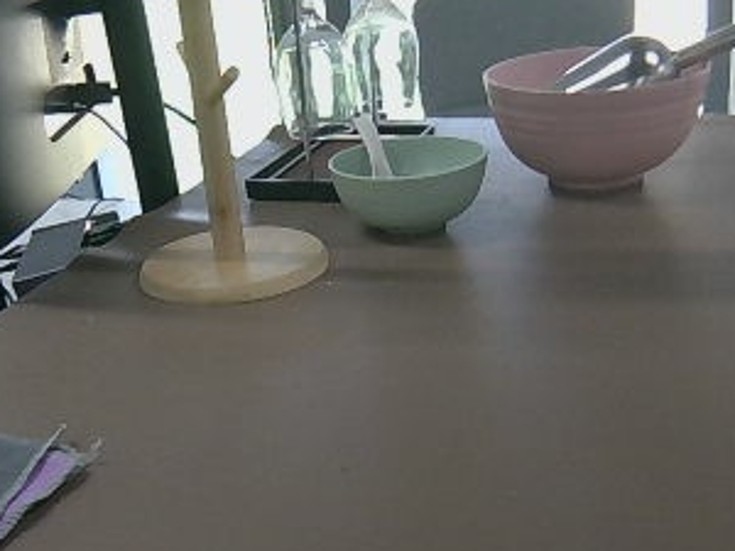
<question>Hey, which is nearer the camera, the point at [150, 304] or the point at [15, 260]?</question>
<answer>The point at [150, 304], I think.</answer>
<question>Tell me how much more distant the point at [138, 197] is than the point at [550, 395]. A rough figure will do.</question>
<answer>It's 60cm deeper.</answer>
<question>Straight-line distance, the point at [15, 260] to the point at [52, 410]? A rough figure will do.</question>
<answer>It comes to 49cm.</answer>
<question>Find the distance between the point at [260, 334] and the camera. A rough figure will do.</question>
<answer>I'd estimate 78cm.</answer>
<question>Let me know the depth of the point at [557, 358]. A rough figure will do.</question>
<answer>Depth: 70cm.</answer>
<question>Estimate how far the point at [150, 304] lies from the point at [260, 334] in the physical scene. A rough figure will do.</question>
<answer>Straight line: 11cm.</answer>
<question>Depth estimate for the point at [52, 410], please. A rough figure will do.</question>
<answer>Somewhere near 70cm.</answer>
